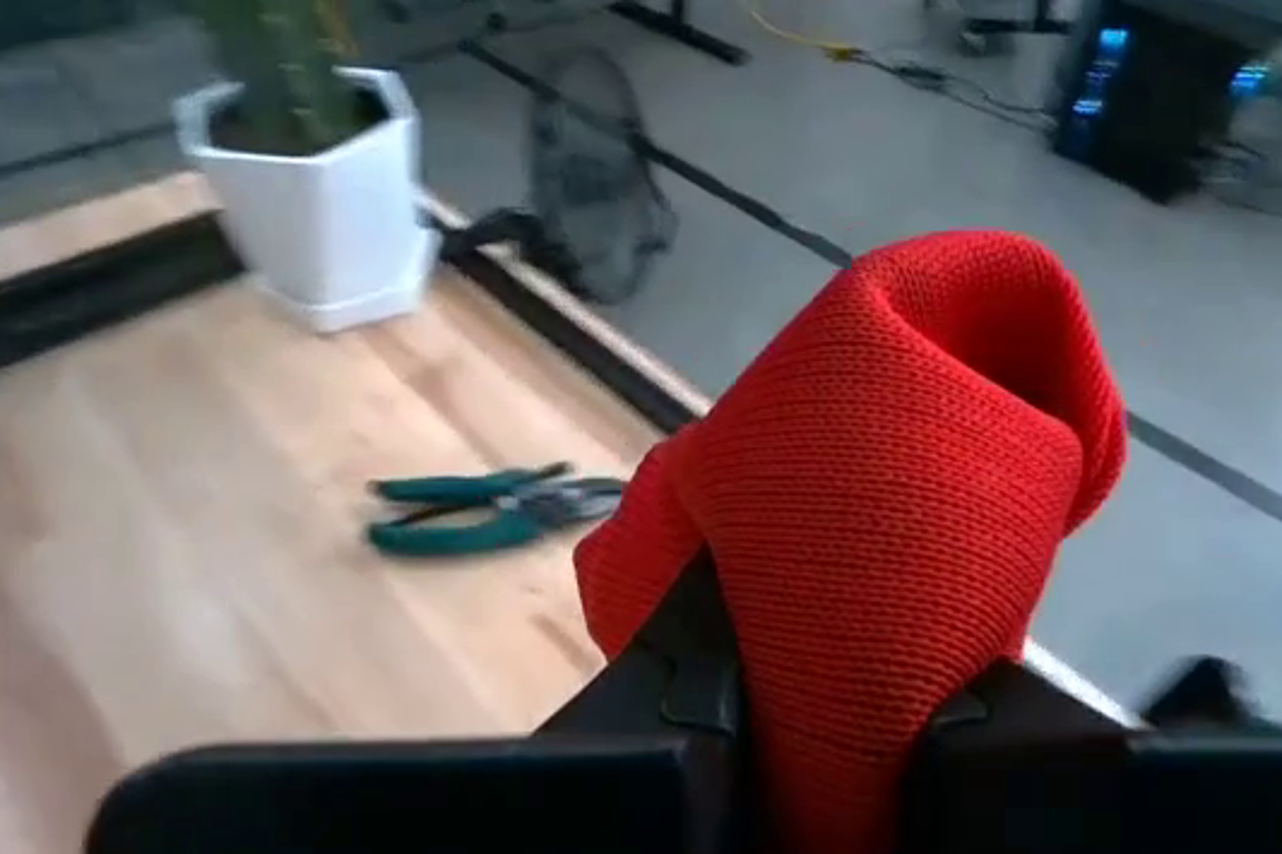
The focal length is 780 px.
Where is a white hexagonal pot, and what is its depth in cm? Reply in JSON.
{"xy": [321, 212], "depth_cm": 48.9}
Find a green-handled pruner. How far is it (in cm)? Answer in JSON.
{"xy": [539, 503], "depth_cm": 44.9}
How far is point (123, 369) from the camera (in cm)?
52.4
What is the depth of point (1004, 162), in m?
2.566
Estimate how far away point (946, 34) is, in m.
3.281
